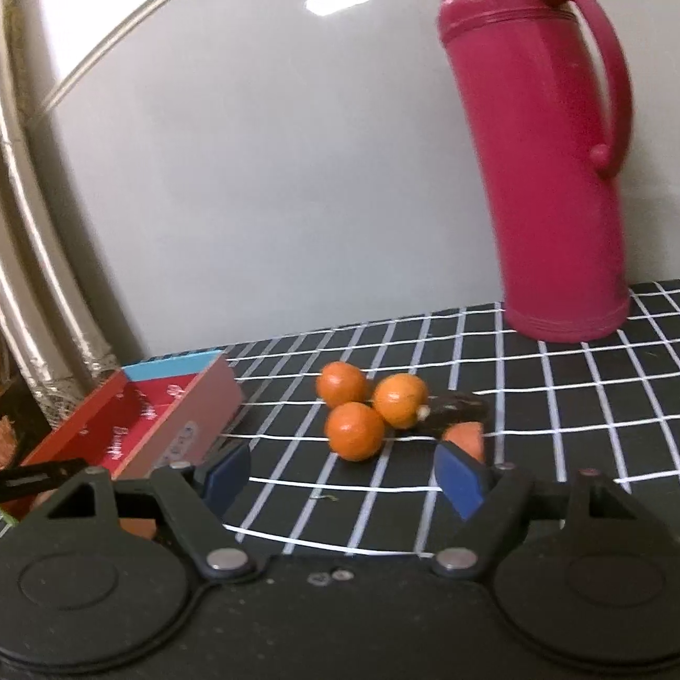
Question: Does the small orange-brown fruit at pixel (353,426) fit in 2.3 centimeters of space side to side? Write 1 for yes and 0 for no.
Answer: 0

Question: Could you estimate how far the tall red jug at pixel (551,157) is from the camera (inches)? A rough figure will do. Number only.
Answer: 9

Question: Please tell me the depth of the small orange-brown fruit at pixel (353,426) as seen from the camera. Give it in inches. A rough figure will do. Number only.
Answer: 10

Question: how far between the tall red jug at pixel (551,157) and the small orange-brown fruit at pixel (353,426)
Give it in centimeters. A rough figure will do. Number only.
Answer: 25

